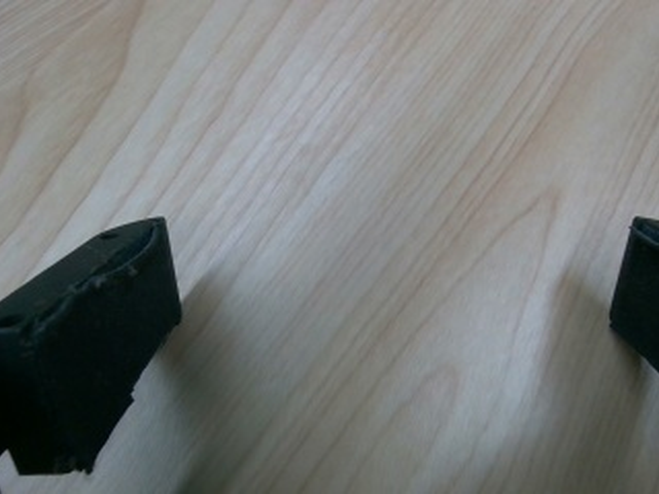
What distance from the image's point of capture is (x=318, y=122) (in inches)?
4.54

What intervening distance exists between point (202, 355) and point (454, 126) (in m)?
0.08

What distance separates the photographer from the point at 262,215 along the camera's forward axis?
0.348ft

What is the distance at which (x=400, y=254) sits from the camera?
3.93 inches

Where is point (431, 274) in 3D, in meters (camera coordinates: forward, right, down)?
(0.097, 0.023, 0.006)

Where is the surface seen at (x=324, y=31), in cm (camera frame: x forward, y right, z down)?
(12.8, -0.1, -6.1)

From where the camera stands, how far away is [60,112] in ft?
0.40

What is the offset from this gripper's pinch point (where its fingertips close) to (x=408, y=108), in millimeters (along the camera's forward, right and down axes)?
(5, 3, -38)

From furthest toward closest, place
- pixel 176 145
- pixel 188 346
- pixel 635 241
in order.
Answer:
pixel 176 145 → pixel 188 346 → pixel 635 241

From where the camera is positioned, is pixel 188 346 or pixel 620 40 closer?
pixel 188 346

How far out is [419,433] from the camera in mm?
85

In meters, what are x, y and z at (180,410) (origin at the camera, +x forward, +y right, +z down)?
(0.090, -0.029, 0.032)

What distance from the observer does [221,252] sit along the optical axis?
0.10 metres

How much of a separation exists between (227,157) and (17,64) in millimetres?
69

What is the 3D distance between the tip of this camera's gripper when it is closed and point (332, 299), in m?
0.02

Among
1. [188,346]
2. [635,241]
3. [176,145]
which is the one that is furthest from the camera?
[176,145]

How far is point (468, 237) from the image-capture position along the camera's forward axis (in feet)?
0.33

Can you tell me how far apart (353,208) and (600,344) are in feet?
0.20

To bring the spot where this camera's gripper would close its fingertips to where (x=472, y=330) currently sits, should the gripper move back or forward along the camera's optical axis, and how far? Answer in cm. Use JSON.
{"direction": "back", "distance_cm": 1.8}

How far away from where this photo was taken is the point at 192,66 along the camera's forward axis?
125mm

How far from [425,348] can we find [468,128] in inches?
2.26

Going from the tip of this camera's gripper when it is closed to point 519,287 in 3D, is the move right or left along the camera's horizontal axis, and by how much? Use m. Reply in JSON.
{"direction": "right", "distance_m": 0.023}

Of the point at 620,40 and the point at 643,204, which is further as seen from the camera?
the point at 620,40

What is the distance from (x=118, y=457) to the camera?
8.8 centimetres

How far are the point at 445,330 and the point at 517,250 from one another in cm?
2.5

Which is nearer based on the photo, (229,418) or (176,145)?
(229,418)

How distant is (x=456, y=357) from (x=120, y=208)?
0.08 m
